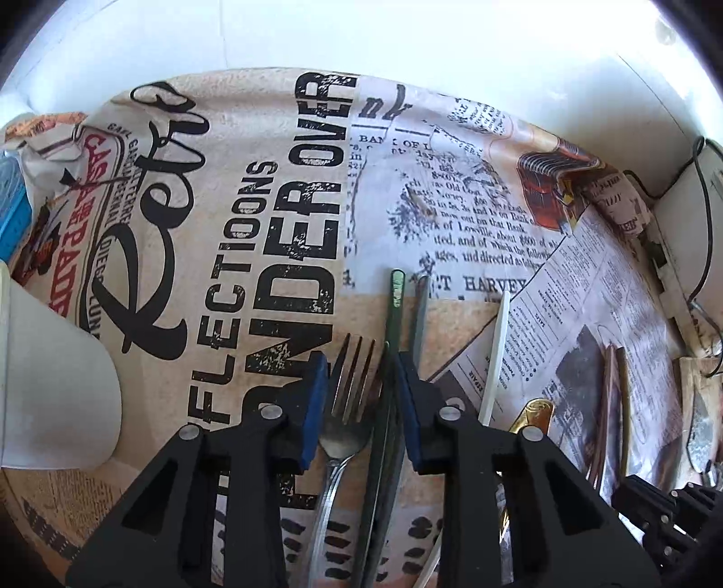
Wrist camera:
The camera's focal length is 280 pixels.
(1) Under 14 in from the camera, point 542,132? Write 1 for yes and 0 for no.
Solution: 1
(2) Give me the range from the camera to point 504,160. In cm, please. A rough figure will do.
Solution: about 22 cm
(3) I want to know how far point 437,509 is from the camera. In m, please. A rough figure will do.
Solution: about 0.10 m
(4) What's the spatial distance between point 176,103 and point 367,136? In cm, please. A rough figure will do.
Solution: about 16 cm
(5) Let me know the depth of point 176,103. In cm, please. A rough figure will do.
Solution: about 14 cm
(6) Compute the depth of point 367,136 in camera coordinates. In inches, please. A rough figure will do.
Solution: about 8 in
